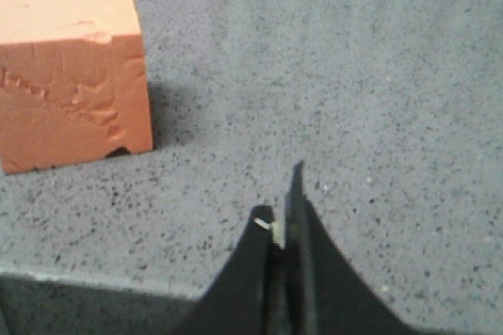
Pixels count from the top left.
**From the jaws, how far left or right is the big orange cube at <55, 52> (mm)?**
88 mm to the left.

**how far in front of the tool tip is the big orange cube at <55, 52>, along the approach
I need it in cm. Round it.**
10 cm.

